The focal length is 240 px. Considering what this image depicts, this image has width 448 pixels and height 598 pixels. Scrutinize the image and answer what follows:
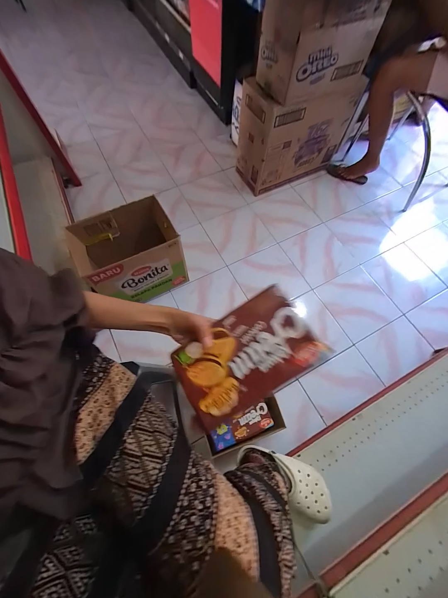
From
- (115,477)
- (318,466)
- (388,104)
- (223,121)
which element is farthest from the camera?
(223,121)

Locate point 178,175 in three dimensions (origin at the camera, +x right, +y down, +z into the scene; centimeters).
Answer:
(-24.6, -66.8, 127.8)

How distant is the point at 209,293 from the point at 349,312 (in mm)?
639

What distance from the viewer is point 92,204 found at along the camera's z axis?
1291 mm

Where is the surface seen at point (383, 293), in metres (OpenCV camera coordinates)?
(0.737, -0.026, 1.094)

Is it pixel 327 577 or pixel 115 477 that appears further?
pixel 327 577

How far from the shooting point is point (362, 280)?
1.111 m

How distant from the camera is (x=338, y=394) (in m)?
0.913

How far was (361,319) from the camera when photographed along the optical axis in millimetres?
1041

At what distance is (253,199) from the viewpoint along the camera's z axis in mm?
1293

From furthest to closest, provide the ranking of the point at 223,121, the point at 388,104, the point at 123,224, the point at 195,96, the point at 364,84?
1. the point at 195,96
2. the point at 223,121
3. the point at 388,104
4. the point at 364,84
5. the point at 123,224

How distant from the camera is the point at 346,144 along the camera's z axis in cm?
134.2

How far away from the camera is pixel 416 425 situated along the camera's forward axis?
2.366ft

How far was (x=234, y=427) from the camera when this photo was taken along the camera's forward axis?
2.349 ft

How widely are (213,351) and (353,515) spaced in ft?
2.260

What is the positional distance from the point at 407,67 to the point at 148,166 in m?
1.259

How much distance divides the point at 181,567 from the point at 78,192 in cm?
152.8

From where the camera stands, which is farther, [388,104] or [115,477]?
[388,104]

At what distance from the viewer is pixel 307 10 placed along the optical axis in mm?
651

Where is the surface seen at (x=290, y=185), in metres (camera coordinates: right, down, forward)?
(0.382, -0.644, 1.346)

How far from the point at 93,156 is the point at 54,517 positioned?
149.4 cm

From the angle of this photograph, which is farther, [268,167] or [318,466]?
[268,167]

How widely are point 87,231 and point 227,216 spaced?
0.669m
